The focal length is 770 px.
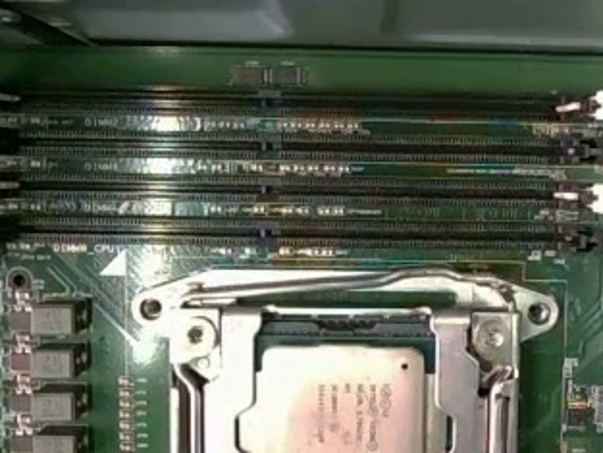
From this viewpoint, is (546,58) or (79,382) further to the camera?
(79,382)

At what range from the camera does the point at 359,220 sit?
0.183m

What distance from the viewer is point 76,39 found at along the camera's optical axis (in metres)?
0.188

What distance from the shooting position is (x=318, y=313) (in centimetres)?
18.3

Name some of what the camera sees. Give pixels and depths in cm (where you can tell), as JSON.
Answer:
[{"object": "thin wire lever", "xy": [340, 284]}, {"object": "cpu cover", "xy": [207, 409], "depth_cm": 18.6}]

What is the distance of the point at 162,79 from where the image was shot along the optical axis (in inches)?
7.30

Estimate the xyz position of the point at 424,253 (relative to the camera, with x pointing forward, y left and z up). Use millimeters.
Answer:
(182, -30, -6)

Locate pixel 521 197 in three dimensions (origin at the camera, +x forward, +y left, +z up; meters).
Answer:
(0.178, -0.053, 0.007)

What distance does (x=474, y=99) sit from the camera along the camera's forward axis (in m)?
0.177

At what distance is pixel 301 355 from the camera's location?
0.593 feet

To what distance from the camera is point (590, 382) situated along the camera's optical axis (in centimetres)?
18.3

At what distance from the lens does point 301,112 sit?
0.182 meters

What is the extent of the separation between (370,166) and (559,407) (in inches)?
2.98

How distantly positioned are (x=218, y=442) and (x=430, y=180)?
0.080 metres

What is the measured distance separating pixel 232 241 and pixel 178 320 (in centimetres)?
2.2

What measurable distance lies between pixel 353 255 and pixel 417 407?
0.039 meters
